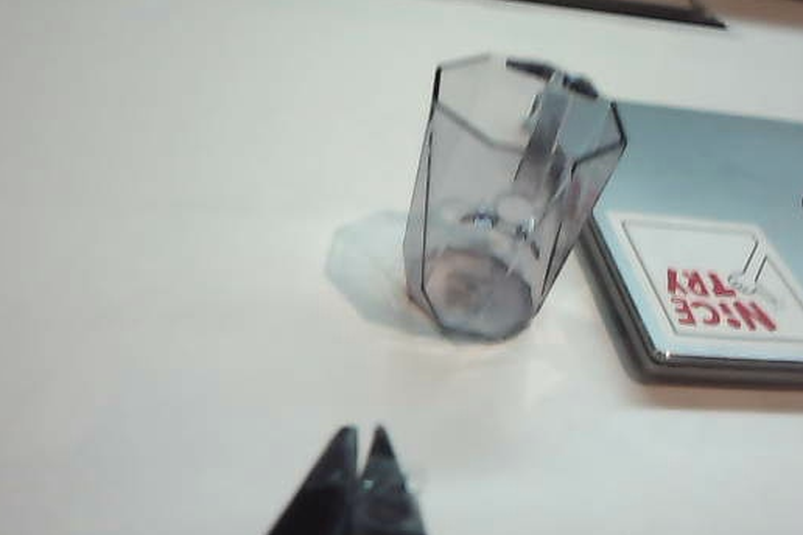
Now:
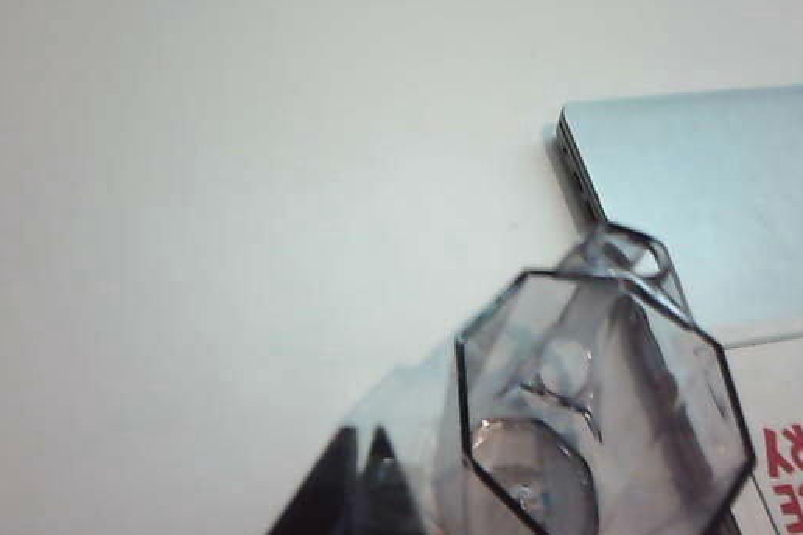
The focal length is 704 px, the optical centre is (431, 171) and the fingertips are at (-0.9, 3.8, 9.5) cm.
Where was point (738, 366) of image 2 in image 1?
[652, 235]
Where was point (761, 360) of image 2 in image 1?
[671, 234]
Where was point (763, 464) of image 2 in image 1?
[664, 286]
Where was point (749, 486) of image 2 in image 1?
[650, 293]
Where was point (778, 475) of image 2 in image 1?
[676, 293]
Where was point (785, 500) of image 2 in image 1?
[679, 306]
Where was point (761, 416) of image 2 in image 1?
[666, 262]
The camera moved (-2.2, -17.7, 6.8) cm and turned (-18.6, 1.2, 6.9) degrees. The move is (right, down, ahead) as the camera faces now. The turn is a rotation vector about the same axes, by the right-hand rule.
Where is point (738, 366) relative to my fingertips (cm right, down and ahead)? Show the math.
Match in image 1: (652, 235)
Lens distortion: small
With the camera's turn undone = (652, 235) rotated by (18.6, -1.2, -6.9) degrees = (634, -23)
Disparity in y = -23 - 366 = -389 px
Pixels from centre = -23 - 171 = -194 px
Depth = (focal length * move down - pixels from centre * move ahead) / disparity = (704 * (-17.7) - (-194) * 6.8) / (-389) = (-12460.8 - (-1319.2)) / (-389) = -11141.6 / (-389) = 28.6 cm
Right of the camera: about 12.3 cm
Down from the camera: about 7.8 cm
From the fingertips = (right, down, depth) - fingertips = (12.3, 7.8, 28.6) - (-0.9, 3.8, 9.5) = (13.2, 4.0, 19.1) cm
Between the fingers? no
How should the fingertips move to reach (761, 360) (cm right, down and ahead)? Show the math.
Match in image 1: (671, 234)
Lens distortion: small
With the camera's turn undone = (671, 234) rotated by (18.6, -1.2, -6.9) degrees = (654, -27)
Disparity in y = -27 - 360 = -387 px
Pixels from centre = -27 - 171 = -198 px
Depth = (focal length * move down - pixels from centre * move ahead) / disparity = (704 * (-17.7) - (-198) * 6.8) / (-387) = (-12460.8 - (-1346.4)) / (-387) = -11114.4 / (-387) = 28.7 cm
Right of the camera: about 13.3 cm
Down from the camera: about 7.6 cm
From the fingertips = (right, down, depth) - fingertips = (13.3, 7.6, 28.7) - (-0.9, 3.8, 9.5) = (14.2, 3.8, 19.2) cm
Between the fingers? no
